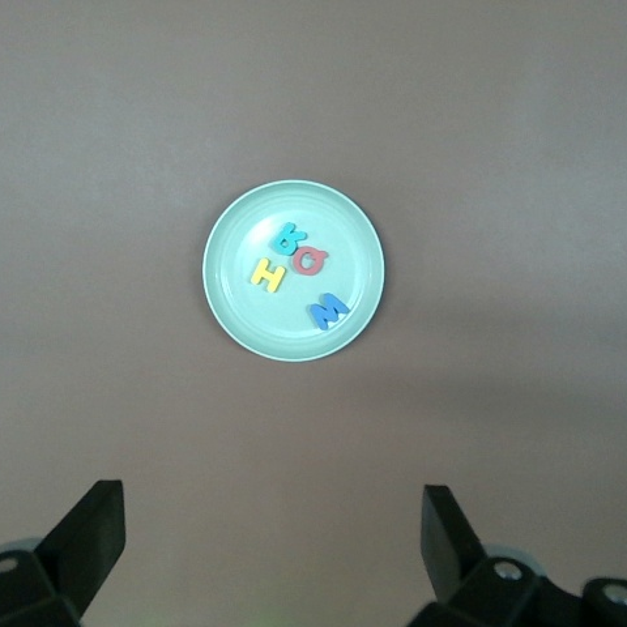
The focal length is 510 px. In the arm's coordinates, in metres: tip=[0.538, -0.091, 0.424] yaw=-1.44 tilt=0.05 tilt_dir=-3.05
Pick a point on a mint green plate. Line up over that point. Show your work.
Mint green plate: pixel (277, 323)
Where the gripper would land: (297, 322)
Gap right in the picture ≈ -0.023 m
Gap up in the picture ≈ -0.001 m
Picture right, in the arm's axes = (cos(yaw), sin(yaw)) = (cos(-1.44), sin(-1.44)) = (0.130, -0.991)
Picture up, in the arm's axes = (-sin(yaw), cos(yaw)) = (0.991, 0.130)
Move = gap right × picture right + gap up × picture up = -0.023 × (0.130, -0.991) + (-0.001) × (0.991, 0.130) = (-0.004, 0.023) m
New position = tip + move = (0.538, -0.091) + (-0.004, 0.023) = (0.534, -0.068) m
Distance to move = √((-0.004)² + 0.023²) = 0.023 m
Lined up to begin with (within 0.02 m)? 0.023 ≥ 0.02, so no
